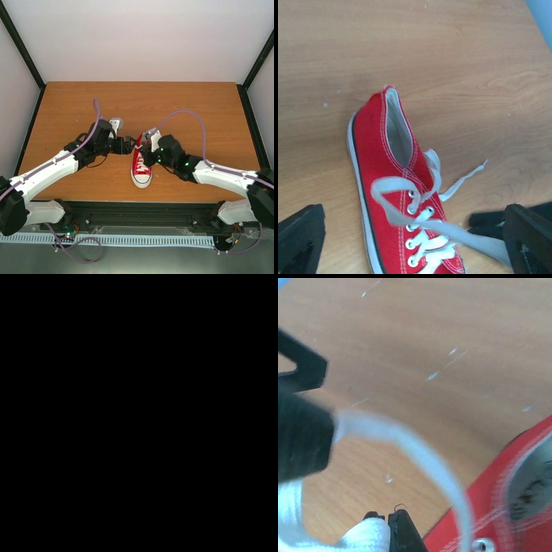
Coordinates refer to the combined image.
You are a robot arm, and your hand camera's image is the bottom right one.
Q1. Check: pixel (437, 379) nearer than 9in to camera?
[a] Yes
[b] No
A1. [b]

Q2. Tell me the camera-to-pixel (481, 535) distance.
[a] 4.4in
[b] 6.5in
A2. [b]

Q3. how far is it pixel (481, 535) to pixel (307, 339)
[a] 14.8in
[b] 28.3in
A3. [a]

